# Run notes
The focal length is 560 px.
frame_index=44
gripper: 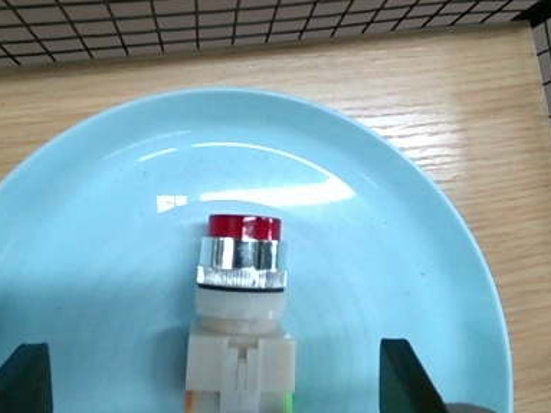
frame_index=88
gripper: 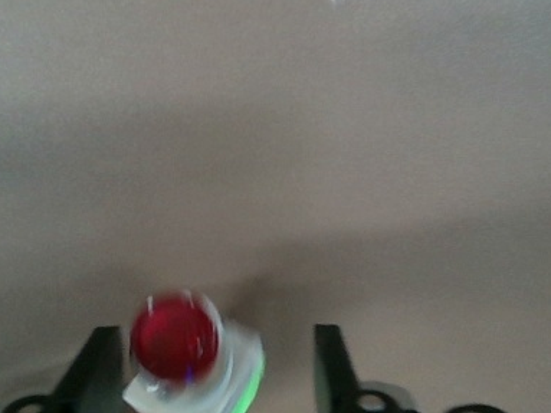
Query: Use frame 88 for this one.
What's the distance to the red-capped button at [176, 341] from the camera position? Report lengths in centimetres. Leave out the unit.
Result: 17
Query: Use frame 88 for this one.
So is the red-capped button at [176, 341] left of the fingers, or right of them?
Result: left
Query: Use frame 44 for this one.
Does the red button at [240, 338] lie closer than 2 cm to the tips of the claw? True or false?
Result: True
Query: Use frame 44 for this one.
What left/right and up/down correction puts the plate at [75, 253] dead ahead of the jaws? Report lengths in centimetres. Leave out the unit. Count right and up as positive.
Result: [-5, 2]
